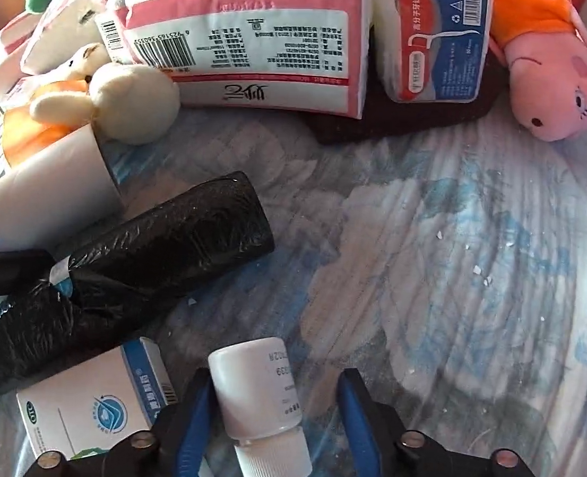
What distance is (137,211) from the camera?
149 mm

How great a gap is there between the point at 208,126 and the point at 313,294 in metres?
0.112

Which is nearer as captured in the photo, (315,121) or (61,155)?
(61,155)

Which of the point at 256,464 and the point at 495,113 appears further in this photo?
the point at 495,113

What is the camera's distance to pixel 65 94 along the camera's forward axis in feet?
0.393

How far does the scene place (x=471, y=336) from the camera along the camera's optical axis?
0.129 m

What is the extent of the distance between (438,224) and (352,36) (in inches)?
3.80

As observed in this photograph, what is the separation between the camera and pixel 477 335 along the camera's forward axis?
129 millimetres

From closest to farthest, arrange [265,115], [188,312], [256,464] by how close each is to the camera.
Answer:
[256,464] → [188,312] → [265,115]

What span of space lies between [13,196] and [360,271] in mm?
158

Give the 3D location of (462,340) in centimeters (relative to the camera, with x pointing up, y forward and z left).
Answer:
(-4.3, 12.8, -7.6)

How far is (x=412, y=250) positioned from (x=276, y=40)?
0.111 meters

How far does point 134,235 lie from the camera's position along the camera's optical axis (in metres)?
0.111

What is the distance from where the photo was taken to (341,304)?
133 millimetres

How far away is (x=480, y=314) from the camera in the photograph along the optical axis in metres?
0.133

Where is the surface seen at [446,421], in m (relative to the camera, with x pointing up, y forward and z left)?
(-0.074, 0.112, -0.066)

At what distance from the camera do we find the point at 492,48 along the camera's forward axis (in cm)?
19.1

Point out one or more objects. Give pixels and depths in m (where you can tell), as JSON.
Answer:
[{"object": "small white bottle", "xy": [258, 407], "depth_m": 0.091}, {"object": "black bag roll", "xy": [157, 269], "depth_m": 0.111}, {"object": "dental floss box", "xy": [439, 30], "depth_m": 0.128}, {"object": "pink pig toy", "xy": [561, 83]}]
